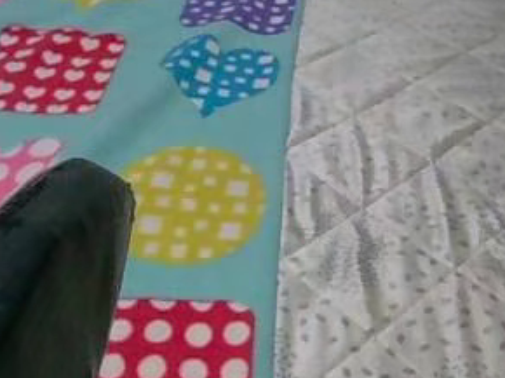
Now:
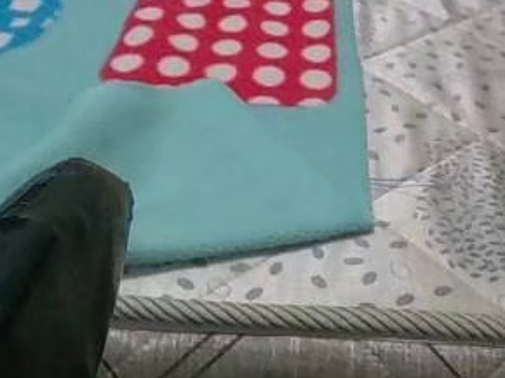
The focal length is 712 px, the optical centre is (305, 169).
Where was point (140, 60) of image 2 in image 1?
out of view
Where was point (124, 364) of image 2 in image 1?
out of view
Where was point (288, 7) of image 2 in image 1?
[209, 334]
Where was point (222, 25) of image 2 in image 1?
[141, 371]
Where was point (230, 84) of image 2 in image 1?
out of view
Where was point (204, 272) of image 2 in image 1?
out of view
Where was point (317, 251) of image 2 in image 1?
out of view
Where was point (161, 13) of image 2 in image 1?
hidden
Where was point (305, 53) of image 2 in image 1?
out of view
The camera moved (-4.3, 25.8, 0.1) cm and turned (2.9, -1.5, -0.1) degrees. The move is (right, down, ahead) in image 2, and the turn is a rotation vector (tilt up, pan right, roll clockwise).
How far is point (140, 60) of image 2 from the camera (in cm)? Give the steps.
In image 1: out of view, so can't triangulate
Estimated depth ≈ 43.5 cm
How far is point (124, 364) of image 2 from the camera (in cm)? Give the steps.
In image 1: out of view, so can't triangulate
Estimated depth ≈ 28.8 cm
